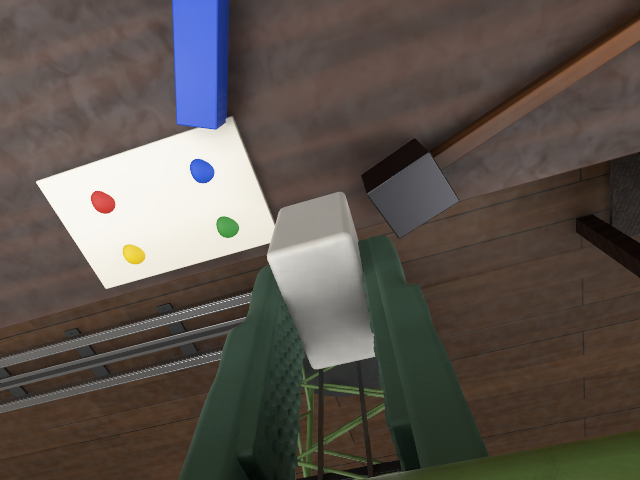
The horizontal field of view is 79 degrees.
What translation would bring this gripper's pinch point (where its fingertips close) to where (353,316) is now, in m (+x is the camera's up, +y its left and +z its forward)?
(-0.016, -0.006, -0.033)

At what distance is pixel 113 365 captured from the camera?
1645mm

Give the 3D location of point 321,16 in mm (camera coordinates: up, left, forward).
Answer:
(240, -2, 416)

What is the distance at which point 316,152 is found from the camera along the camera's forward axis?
1.575ft

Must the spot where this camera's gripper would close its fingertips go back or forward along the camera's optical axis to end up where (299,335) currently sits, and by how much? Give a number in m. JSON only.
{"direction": "back", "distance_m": 0.029}

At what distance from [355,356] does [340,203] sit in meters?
0.048

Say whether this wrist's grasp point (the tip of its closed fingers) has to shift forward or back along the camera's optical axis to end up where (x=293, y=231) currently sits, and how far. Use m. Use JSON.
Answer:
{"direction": "back", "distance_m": 0.033}

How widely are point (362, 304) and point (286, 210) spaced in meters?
0.042

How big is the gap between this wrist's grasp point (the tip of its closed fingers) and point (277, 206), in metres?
0.374

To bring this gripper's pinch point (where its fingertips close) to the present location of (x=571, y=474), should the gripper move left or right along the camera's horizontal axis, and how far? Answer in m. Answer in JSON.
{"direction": "right", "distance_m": 0.021}

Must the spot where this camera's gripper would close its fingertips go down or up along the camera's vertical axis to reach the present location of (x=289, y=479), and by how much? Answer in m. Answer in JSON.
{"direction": "down", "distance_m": 0.043}

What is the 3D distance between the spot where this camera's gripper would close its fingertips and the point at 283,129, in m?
0.354

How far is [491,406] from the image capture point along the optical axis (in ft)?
5.706

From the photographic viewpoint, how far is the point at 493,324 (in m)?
1.539

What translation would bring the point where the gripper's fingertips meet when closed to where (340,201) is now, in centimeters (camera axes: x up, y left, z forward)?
(1.9, -0.3, -2.3)

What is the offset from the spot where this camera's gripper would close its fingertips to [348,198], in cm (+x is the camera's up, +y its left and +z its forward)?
(6.1, -3.3, 36.0)

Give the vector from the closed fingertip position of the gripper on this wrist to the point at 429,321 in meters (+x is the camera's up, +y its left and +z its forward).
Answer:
(-0.011, -0.019, -0.063)

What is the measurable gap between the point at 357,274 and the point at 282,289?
2.1 centimetres

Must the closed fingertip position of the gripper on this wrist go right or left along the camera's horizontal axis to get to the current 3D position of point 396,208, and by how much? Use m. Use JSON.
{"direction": "right", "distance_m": 0.082}

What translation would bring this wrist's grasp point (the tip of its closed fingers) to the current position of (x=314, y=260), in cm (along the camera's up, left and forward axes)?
(0.1, 0.5, -4.1)
